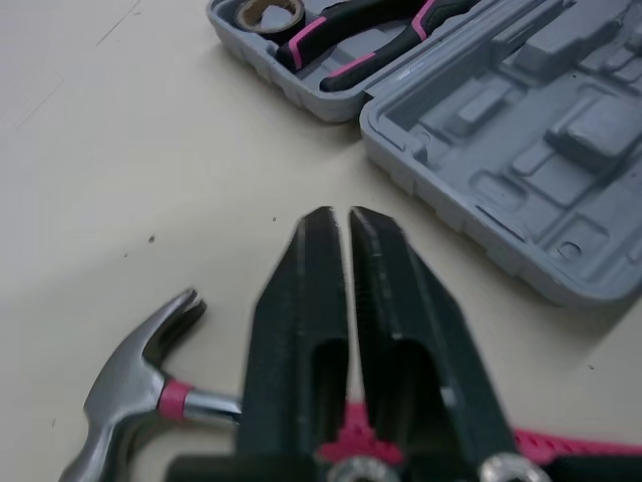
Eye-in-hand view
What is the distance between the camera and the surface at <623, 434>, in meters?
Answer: Roughly 0.115 meters.
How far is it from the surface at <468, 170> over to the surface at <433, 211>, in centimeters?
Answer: Roughly 2.2 centimeters.
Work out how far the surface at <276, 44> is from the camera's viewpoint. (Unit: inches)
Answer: Roughly 8.5 inches.
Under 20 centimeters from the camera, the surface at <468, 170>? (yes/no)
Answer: Yes.
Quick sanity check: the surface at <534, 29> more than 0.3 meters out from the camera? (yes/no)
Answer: No.
